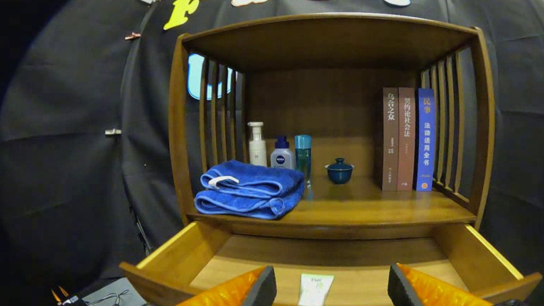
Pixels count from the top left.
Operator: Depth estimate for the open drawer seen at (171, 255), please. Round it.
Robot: 31 centimetres.
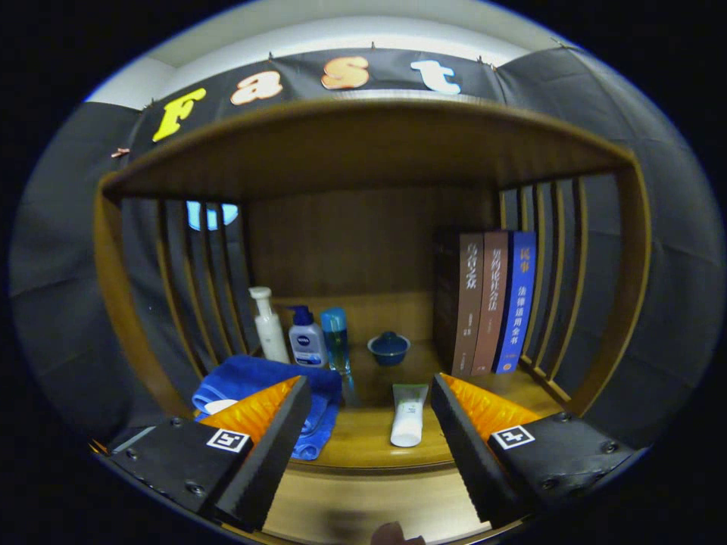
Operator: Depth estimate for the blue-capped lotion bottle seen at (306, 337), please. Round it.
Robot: 41 centimetres.
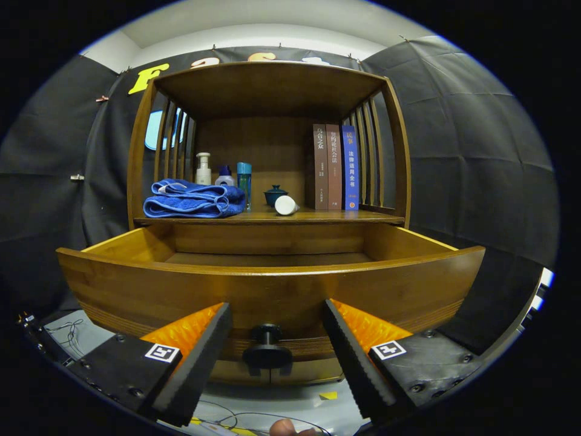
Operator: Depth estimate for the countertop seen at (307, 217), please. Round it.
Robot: 35 centimetres.
